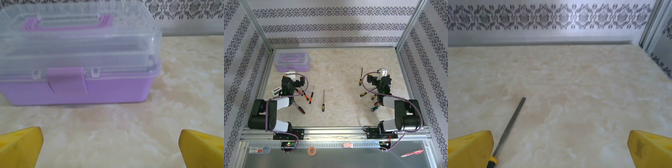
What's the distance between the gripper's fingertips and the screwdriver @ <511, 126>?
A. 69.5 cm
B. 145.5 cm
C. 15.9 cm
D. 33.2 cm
C.
